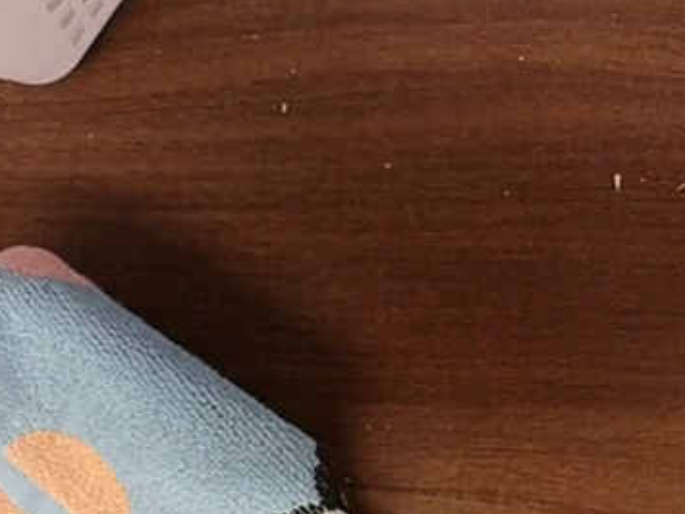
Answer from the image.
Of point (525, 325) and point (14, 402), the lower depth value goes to point (14, 402).
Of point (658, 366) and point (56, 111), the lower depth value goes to point (658, 366).
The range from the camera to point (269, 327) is 191 mm.
